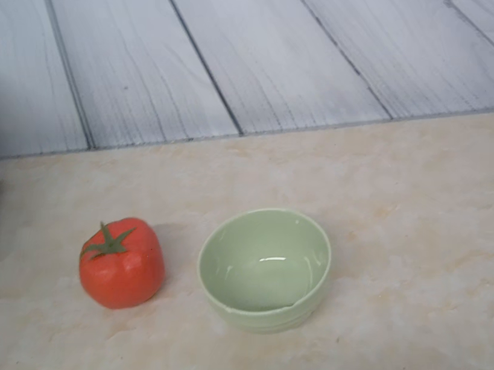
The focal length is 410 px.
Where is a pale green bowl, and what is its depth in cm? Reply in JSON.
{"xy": [263, 263], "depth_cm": 38.2}
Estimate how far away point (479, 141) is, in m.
0.516
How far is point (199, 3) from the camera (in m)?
0.503
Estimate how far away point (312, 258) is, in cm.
36.4
